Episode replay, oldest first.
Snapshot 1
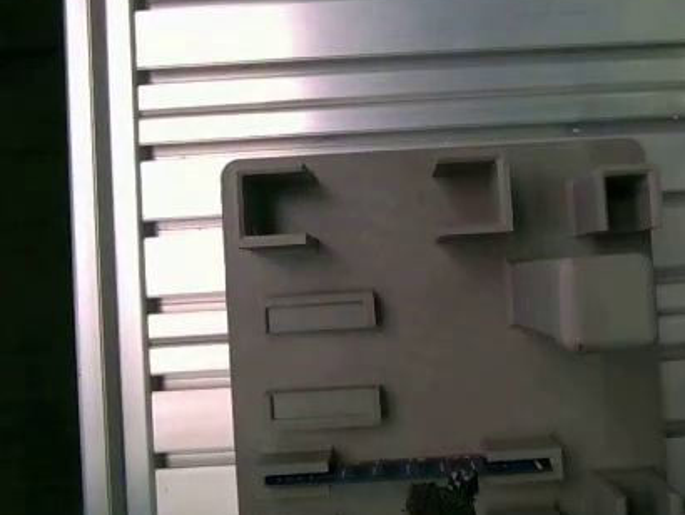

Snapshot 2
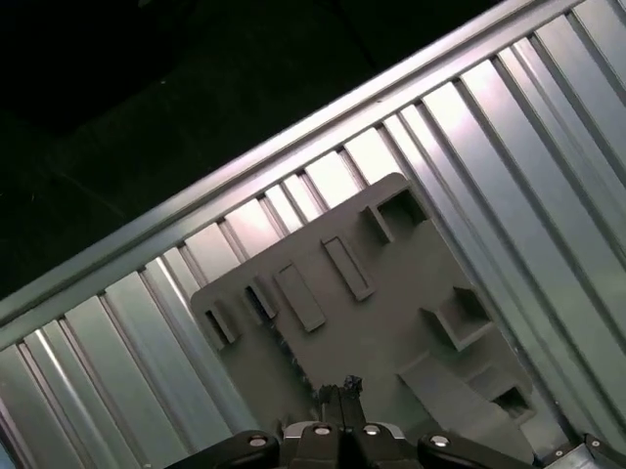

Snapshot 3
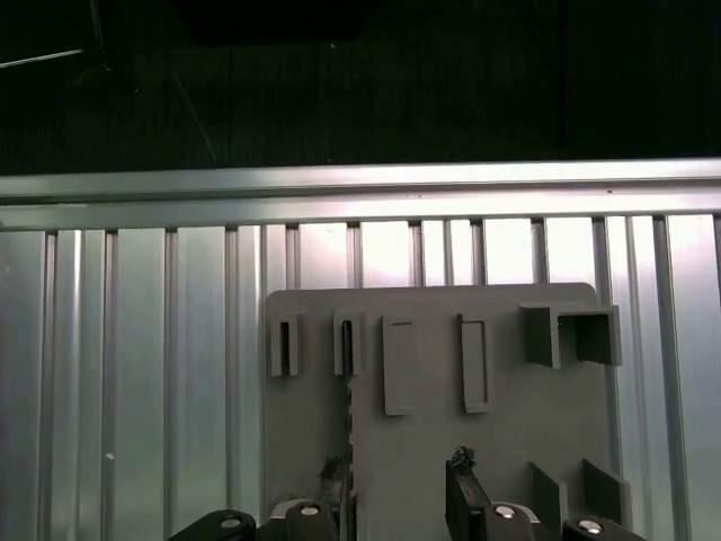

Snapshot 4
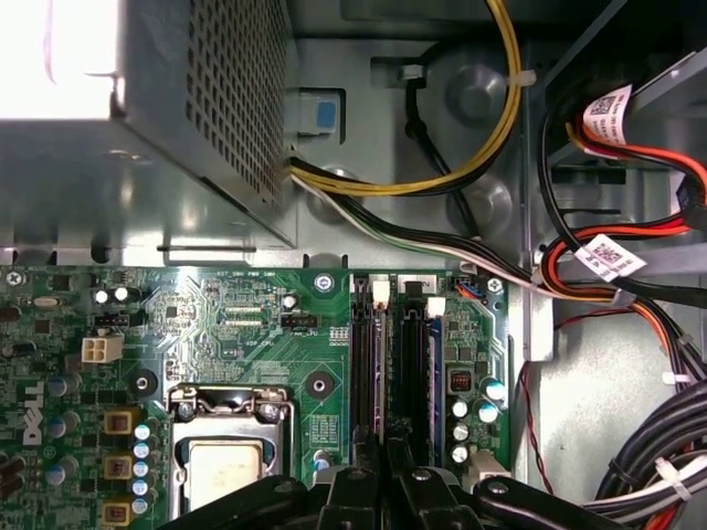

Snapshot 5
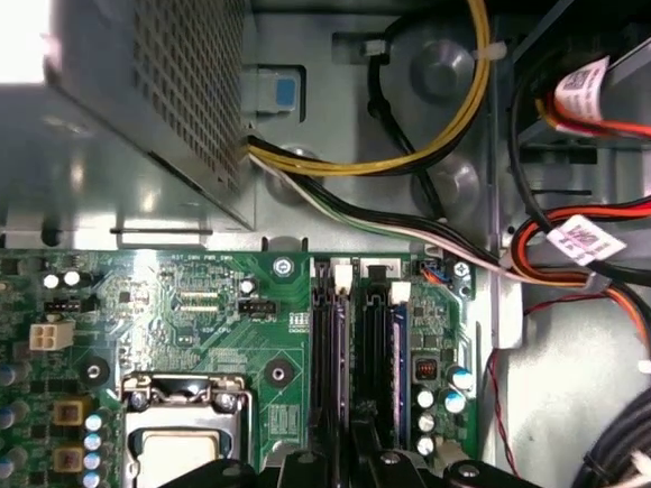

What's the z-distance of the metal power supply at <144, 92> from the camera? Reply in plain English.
Measured from the camera, the metal power supply at <144, 92> is 6.5 cm away.

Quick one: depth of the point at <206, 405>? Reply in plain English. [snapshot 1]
In camera coordinates, the point at <206, 405> has a depth of 34.7 cm.

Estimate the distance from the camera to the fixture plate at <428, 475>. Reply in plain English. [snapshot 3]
The camera sees the fixture plate at <428, 475> at a depth of 27.3 cm.

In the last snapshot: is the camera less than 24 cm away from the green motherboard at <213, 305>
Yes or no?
Yes.

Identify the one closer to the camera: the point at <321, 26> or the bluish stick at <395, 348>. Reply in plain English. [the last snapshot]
Of the point at <321, 26> and the bluish stick at <395, 348>, the shallower in depth is the bluish stick at <395, 348>.

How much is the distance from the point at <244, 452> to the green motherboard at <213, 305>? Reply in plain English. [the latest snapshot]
The vector from the point at <244, 452> to the green motherboard at <213, 305> has a length of 5.9 cm.

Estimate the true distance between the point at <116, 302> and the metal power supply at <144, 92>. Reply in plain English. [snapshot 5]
As the crow flies, the point at <116, 302> to the metal power supply at <144, 92> is 13.6 cm.

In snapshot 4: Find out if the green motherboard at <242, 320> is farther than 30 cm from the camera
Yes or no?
No.

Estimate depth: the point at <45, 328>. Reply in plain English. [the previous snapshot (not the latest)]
The distance between the camera and the point at <45, 328> comes out to 18.5 cm.

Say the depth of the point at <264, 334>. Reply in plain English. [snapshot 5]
The depth of the point at <264, 334> is 17.9 cm.

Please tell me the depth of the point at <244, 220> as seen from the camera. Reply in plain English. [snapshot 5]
Measured from the camera, the point at <244, 220> is 16.7 cm away.

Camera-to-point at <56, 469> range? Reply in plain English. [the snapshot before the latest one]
By my estimate, the point at <56, 469> is 18.1 cm from the camera.

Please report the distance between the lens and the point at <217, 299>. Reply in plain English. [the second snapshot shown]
Looking through the camera, the point at <217, 299> is about 31.7 cm away.

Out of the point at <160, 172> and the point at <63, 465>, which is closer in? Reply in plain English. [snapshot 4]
Checking the point at <160, 172> against the point at <63, 465>, the one with less depth is the point at <160, 172>.

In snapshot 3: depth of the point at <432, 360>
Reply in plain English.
Seen from the camera, the point at <432, 360> lies at a depth of 27.5 cm.

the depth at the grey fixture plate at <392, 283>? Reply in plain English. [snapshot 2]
From where the picture was taken, the grey fixture plate at <392, 283> is about 32.0 cm away.

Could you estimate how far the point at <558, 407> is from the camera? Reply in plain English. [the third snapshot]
The point at <558, 407> appears at a camera distance of 27.4 cm.

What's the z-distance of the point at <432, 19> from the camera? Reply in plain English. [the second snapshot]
Along the camera's viewing axis, the point at <432, 19> is 111.9 cm out.

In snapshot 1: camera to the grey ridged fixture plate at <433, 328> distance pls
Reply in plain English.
The estimated depth of the grey ridged fixture plate at <433, 328> from the camera is 33.2 cm.

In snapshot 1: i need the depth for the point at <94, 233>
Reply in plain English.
By my estimate, the point at <94, 233> is 35.4 cm from the camera.

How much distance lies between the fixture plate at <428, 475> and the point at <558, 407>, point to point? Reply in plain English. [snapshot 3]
Going straight from the fixture plate at <428, 475> to the point at <558, 407> covers 9.0 cm.

